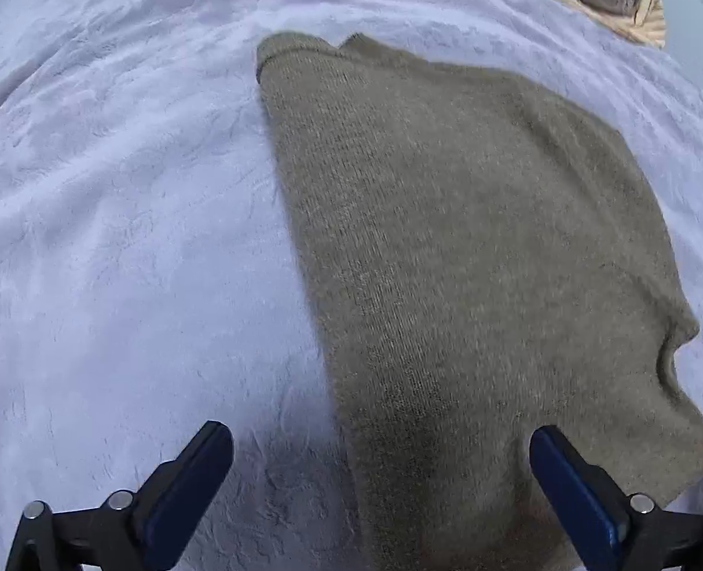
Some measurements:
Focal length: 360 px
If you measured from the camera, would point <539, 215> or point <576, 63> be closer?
point <539, 215>
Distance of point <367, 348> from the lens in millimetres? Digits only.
121
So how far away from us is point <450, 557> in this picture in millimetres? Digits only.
93
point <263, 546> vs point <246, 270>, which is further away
point <246, 270>
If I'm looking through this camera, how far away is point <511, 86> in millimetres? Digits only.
189
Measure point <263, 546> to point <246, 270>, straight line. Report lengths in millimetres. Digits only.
126
